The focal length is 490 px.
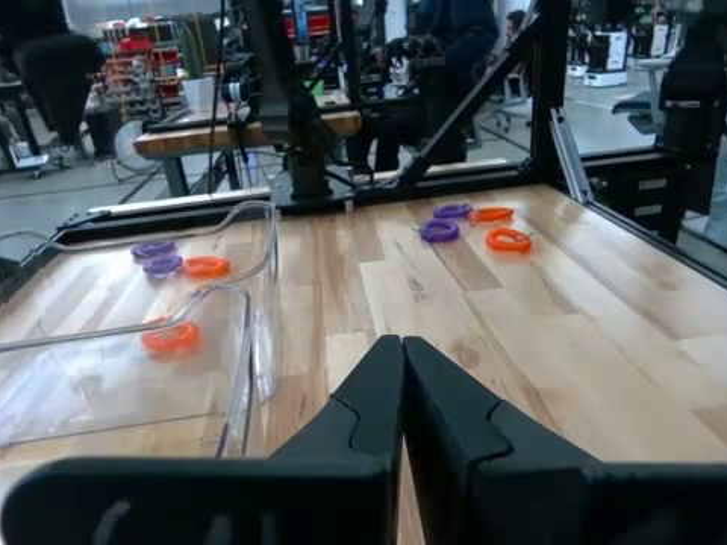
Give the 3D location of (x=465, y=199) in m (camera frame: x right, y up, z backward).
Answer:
(0.152, 0.109, -0.730)

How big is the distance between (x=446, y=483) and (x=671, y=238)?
35.95 inches

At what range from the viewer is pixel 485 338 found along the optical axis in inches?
15.72

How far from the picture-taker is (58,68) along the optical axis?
395 mm

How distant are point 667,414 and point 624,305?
141mm

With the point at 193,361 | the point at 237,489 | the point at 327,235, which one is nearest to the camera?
the point at 237,489

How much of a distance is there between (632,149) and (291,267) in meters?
0.609

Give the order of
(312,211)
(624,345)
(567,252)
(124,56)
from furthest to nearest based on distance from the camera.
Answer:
(124,56) → (312,211) → (567,252) → (624,345)

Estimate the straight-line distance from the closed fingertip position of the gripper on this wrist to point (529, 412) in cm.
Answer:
23.8

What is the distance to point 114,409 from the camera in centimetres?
36.0

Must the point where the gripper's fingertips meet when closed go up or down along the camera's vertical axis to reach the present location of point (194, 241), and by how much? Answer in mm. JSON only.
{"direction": "up", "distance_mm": 64}

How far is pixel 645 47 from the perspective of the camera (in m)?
3.265

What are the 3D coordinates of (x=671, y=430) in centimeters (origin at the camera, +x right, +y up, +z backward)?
(18.5, -9.5, -29.1)

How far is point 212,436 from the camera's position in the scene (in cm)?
32.6

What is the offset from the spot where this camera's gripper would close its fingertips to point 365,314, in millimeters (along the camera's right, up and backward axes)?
(-8, -18, -345)

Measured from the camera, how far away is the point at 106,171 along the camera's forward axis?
3.972 meters

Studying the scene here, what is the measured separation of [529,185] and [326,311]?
0.449 metres

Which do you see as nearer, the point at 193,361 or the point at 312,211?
the point at 193,361

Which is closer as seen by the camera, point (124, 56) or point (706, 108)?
point (706, 108)

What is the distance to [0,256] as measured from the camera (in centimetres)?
59.9

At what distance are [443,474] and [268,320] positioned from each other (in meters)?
0.399

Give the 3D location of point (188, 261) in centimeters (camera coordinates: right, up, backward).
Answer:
(-22.0, 1.4, -61.7)

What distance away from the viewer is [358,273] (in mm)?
536

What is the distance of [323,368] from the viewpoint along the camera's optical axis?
38.3cm

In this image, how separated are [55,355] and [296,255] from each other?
0.271 meters

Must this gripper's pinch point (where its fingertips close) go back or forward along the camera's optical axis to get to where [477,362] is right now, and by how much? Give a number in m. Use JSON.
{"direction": "forward", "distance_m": 0.261}
